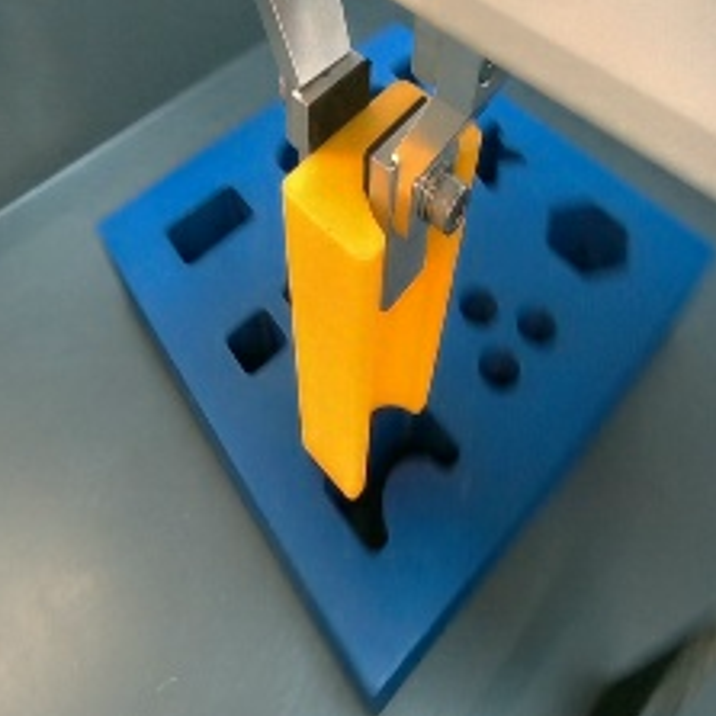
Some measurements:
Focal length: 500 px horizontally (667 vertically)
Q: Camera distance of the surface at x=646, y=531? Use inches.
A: The surface at x=646, y=531 sits about 9.5 in away.
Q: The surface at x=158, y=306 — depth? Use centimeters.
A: It's about 24.0 cm away.
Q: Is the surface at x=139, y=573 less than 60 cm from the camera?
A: Yes
